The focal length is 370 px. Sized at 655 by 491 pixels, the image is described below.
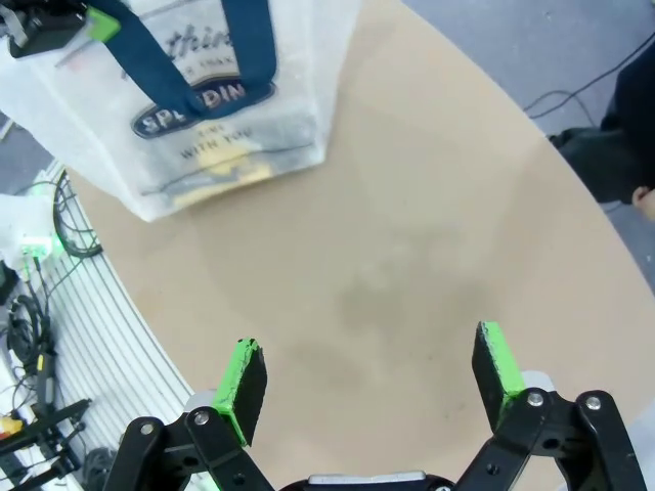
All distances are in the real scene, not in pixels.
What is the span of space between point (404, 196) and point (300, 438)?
0.350m

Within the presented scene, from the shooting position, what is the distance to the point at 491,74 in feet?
4.255

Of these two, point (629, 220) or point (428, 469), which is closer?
point (428, 469)

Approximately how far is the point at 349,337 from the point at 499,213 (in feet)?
0.819

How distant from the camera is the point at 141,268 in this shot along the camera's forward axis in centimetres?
50.5

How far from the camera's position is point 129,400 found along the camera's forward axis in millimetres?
630

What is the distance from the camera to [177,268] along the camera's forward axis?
1.624 feet

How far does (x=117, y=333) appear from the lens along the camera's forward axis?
0.636 m

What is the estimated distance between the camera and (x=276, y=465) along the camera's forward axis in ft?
1.513

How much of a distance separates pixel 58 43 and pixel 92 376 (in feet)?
2.340

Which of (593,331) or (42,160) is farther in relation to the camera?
(42,160)

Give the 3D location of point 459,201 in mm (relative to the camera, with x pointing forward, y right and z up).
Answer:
(445, 166, 67)

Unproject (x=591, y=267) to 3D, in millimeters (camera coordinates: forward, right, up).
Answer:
(412, 357, -19)

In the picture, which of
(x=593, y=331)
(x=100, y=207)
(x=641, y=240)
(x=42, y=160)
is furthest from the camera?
(x=42, y=160)

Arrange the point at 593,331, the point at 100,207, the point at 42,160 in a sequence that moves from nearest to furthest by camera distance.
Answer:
the point at 593,331 → the point at 100,207 → the point at 42,160

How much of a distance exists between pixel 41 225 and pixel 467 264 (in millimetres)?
868

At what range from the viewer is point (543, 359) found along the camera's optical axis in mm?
417

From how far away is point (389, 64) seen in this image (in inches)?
18.49

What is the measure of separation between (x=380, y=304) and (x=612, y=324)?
341mm

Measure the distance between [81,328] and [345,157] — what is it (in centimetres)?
64.4

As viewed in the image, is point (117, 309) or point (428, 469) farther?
point (117, 309)

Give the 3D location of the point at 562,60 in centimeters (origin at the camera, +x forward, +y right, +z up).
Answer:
(125.6, 105.2, 86.7)

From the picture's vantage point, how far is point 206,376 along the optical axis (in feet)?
1.579
